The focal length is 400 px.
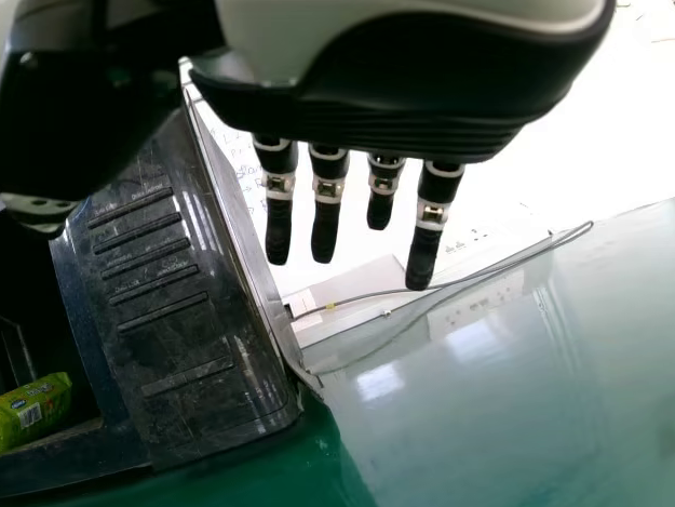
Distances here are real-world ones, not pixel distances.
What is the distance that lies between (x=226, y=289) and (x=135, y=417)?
0.10 m

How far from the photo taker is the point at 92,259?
23.1 cm

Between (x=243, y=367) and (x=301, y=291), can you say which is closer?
(x=243, y=367)

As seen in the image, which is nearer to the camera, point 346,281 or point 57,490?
point 57,490

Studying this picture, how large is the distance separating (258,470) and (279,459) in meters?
0.02

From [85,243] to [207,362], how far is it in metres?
0.11

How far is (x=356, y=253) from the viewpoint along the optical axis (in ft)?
2.58

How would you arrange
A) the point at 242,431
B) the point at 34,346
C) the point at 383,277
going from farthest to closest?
the point at 383,277, the point at 34,346, the point at 242,431

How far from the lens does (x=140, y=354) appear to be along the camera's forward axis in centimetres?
22.8

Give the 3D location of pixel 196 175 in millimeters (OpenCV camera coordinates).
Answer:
(-94, -50, 248)

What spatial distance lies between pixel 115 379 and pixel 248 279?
118mm

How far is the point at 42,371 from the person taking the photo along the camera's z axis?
0.48 m

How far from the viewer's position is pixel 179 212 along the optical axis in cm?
24.1

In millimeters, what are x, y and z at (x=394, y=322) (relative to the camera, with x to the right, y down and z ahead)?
(99, 121, 681)

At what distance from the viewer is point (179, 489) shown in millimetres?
239

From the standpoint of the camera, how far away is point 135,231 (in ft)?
0.77

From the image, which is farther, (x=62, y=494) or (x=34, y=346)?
(x=34, y=346)

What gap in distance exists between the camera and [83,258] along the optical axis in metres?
0.23

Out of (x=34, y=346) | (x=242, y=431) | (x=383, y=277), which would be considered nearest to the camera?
(x=242, y=431)

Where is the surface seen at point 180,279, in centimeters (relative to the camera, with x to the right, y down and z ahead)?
(-9.8, 1.7, 23.7)

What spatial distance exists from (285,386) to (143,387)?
91 millimetres

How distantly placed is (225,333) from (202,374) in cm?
3.0

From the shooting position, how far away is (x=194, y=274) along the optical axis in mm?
239
